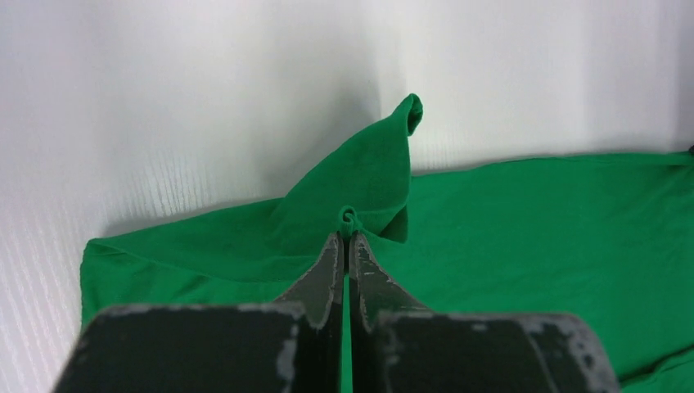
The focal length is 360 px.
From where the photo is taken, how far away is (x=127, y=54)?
20.1cm

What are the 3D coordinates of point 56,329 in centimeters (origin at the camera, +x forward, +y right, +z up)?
(20.8, -17.6, -7.8)

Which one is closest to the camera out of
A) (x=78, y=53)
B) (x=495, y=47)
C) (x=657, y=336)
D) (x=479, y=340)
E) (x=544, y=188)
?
(x=479, y=340)

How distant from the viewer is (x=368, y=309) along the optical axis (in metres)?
0.074

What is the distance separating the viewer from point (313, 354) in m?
0.045

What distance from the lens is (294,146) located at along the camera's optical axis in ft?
0.772

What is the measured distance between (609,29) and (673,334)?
1.082 ft

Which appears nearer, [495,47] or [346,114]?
[346,114]

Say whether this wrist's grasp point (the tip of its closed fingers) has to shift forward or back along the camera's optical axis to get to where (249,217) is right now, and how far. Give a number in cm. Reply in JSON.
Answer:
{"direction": "forward", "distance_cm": 7.8}

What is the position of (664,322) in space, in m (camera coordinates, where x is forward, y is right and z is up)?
(0.376, 0.334, -0.133)

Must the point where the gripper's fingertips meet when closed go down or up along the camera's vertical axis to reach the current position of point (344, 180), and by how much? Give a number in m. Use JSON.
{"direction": "up", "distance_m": 0.029}

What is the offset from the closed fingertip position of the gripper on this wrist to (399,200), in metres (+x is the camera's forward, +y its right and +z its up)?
(0.047, 0.028, 0.017)

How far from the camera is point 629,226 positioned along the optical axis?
0.341 meters

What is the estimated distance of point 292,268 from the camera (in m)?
0.225

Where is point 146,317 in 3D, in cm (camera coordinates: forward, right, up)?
(3.3, -1.9, -1.1)

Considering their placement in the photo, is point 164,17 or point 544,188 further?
point 544,188

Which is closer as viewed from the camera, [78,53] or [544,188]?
[78,53]

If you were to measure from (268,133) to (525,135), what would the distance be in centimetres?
20.6

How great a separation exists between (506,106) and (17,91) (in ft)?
1.038

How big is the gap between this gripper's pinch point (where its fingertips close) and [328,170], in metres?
0.075

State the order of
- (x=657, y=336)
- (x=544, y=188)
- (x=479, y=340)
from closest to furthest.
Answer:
(x=479, y=340) < (x=544, y=188) < (x=657, y=336)

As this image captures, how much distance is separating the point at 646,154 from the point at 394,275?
0.277 meters

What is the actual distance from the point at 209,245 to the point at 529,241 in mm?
257

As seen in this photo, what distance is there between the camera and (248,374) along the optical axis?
3.0cm

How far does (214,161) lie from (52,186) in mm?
87

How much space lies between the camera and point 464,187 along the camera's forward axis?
0.278 meters

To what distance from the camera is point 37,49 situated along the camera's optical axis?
18.8 centimetres
